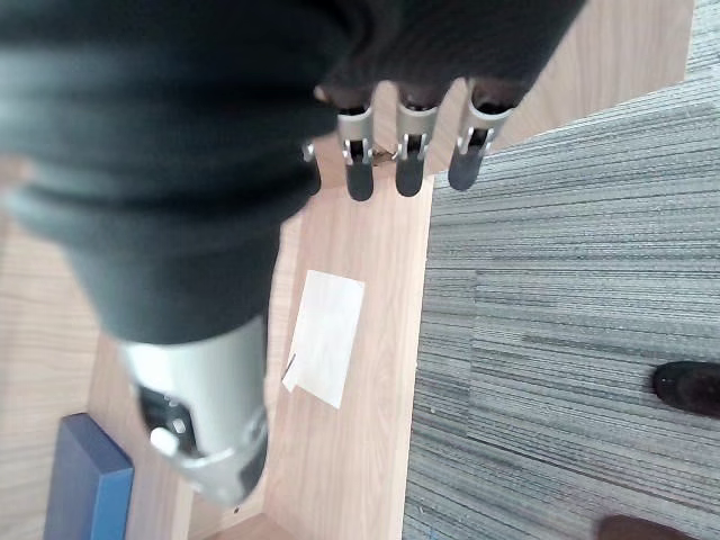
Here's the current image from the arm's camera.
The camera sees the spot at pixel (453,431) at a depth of 57.1 centimetres.
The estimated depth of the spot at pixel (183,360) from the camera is 6.9 centimetres.
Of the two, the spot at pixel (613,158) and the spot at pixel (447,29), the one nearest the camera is the spot at pixel (447,29).
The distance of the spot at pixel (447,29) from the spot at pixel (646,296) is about 56.9 centimetres.
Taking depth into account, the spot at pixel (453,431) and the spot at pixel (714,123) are 56.9 centimetres apart.
